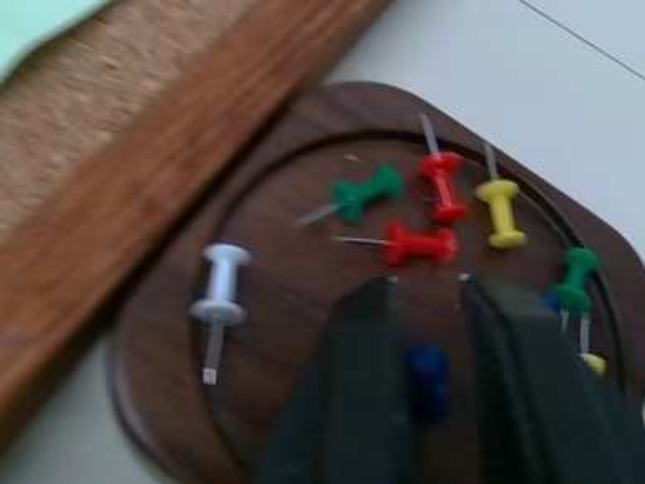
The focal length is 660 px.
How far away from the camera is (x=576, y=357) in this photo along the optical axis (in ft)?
0.233

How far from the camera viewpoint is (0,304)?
0.324ft

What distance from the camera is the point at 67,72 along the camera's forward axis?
12.2 cm

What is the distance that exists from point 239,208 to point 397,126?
1.59 inches

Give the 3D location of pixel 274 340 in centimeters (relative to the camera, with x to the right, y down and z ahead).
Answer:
(-0.8, 1.7, 11.2)

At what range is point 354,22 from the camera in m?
0.145

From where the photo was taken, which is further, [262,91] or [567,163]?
[567,163]

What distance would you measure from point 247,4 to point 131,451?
0.306 feet

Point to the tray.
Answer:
(272, 387)

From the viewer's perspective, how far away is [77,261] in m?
0.104

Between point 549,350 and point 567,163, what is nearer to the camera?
point 549,350

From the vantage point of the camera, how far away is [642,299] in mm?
136

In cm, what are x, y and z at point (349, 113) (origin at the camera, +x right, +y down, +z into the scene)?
(0.6, -2.7, 13.5)

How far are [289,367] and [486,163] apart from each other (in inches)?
2.57

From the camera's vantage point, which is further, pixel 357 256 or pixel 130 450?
pixel 357 256

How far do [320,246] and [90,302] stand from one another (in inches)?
1.64

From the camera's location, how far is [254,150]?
4.97 inches

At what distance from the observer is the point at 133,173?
0.114 meters
